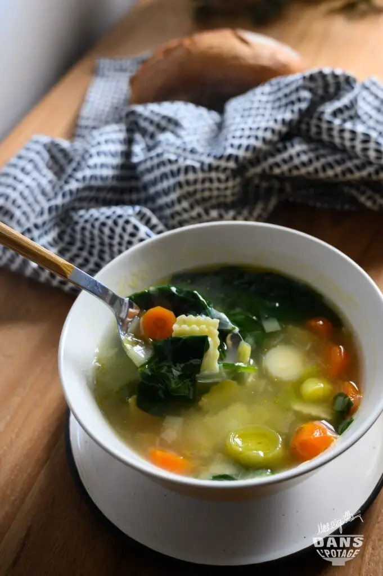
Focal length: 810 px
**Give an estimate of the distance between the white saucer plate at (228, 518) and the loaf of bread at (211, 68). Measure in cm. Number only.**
41.8

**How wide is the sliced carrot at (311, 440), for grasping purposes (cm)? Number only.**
2.7

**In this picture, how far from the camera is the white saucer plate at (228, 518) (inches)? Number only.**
18.6

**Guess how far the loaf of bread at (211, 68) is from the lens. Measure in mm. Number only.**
727

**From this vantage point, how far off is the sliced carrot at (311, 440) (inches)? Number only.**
19.0

